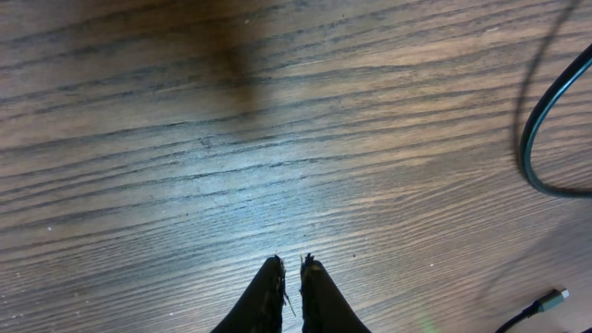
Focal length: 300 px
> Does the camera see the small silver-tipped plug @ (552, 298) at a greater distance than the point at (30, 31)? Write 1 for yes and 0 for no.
1
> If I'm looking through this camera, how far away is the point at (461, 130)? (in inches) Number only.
5
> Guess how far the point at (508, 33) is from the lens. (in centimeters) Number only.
11
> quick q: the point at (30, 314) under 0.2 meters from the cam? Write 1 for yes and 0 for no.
1
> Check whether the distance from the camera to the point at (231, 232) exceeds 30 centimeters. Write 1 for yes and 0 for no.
0
